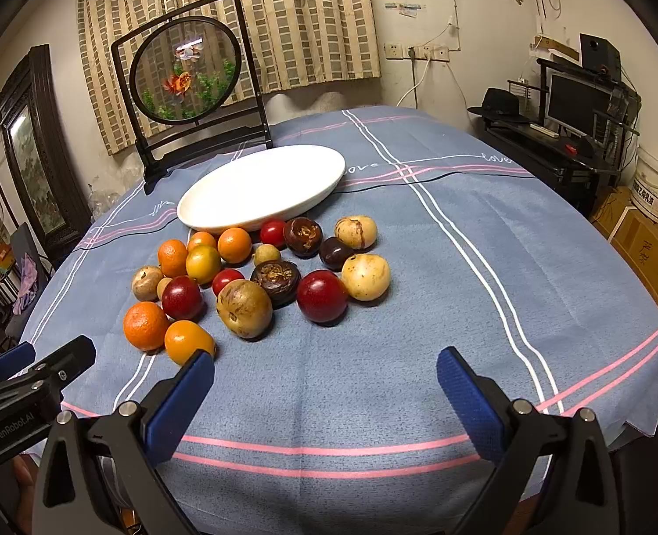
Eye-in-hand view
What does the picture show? Open gripper jaws face a table with a blue cloth, holding a pile of assorted fruit and vegetables, an empty white oval plate and a black stand with a round fish panel, with a computer desk in the background.
camera to the plate seen at <259, 184> distance pls 41.3 cm
Estimate how far from the lens the spot seen at <373, 382> is. 15.8 cm
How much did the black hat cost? I can't tell the hat's price from the photo.
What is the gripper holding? Nothing
Find the real distance, not the image one, between the plate seen at <259, 184> and the spot seen at <373, 382>. 35.7 cm
